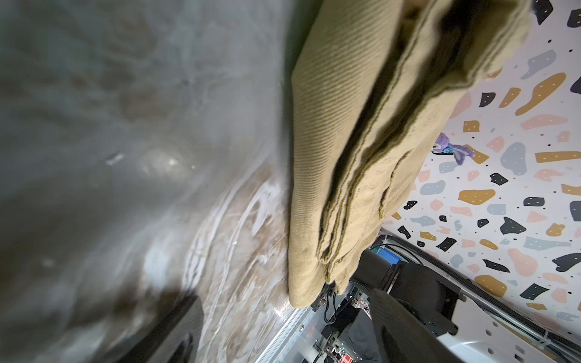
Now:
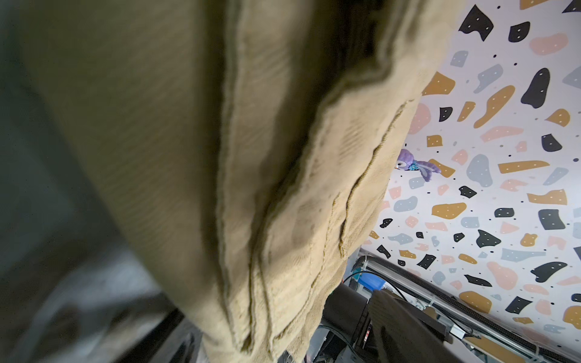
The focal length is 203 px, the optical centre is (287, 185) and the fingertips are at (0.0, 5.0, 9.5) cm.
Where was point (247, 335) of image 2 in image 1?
[326, 247]
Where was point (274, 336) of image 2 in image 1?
[337, 259]
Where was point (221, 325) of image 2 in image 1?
[315, 232]
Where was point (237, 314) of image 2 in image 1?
[326, 225]
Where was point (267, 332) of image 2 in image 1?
[336, 252]
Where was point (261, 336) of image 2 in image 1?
[333, 252]
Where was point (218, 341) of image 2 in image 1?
[306, 246]
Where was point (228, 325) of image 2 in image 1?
[320, 233]
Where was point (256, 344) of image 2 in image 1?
[330, 257]
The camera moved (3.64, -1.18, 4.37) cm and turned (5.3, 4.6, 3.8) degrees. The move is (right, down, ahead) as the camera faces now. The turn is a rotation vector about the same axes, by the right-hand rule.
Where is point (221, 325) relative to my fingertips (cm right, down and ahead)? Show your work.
In image 1: (315, 232)
Lens distortion: small
Without the rotation = (315, 232) rotated by (-5.3, -4.6, -3.8) degrees = (303, 250)
Parallax in x = 303 - 221 = 82 px
Pixels from centre = 303 - 287 = 16 px
Depth = (focal length * move right - pixels from centre * move ahead) / parallax = (203 * 3.64 - 16 * 4.37) / 82 = (738.92 - 69.92) / 82 = 669 / 82 = 8.2 cm
Right of the camera: about -2.6 cm
Down from the camera: about 5.3 cm
Offset = (right, down, depth) - fingertips = (-2.6, 5.3, 8.2) - (0.0, 5.0, 9.5) = (-2.6, 0.3, -1.3) cm
Would closing now pinch that exact spot? maybe
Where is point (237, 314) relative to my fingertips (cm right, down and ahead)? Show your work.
In image 1: (326, 225)
Lens distortion: small
Without the rotation = (326, 225) rotated by (-5.3, -4.6, -3.8) degrees = (313, 242)
Parallax in x = 313 - 237 = 76 px
Pixels from centre = 313 - 287 = 26 px
Depth = (focal length * move right - pixels from centre * move ahead) / parallax = (203 * 3.64 - 26 * 4.37) / 76 = (738.92 - 113.62) / 76 = 625.3 / 76 = 8.2 cm
Right of the camera: about -2.0 cm
Down from the camera: about 4.9 cm
Offset = (right, down, depth) - fingertips = (-2.0, 4.9, 8.2) - (0.0, 5.0, 9.5) = (-2.0, -0.1, -1.3) cm
Would closing now pinch that exact spot? maybe
